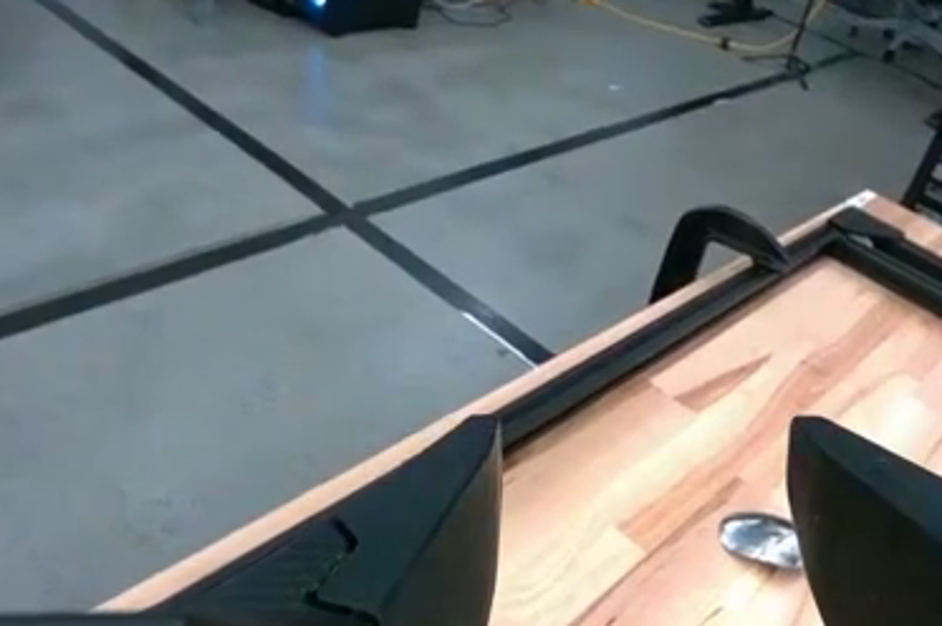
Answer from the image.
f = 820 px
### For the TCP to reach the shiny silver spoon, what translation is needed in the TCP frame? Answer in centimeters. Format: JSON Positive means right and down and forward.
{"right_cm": 9.2, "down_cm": 21.8, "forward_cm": 29.2}

